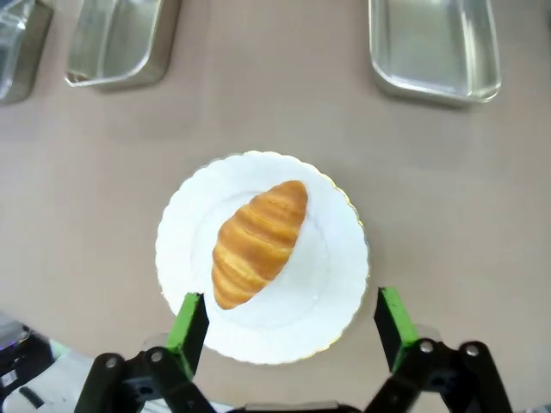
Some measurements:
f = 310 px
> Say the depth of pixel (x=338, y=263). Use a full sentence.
The depth of pixel (x=338, y=263) is 0.293 metres.
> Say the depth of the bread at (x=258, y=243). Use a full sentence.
The depth of the bread at (x=258, y=243) is 0.265 metres.
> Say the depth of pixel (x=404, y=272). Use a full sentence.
The depth of pixel (x=404, y=272) is 0.294 metres.
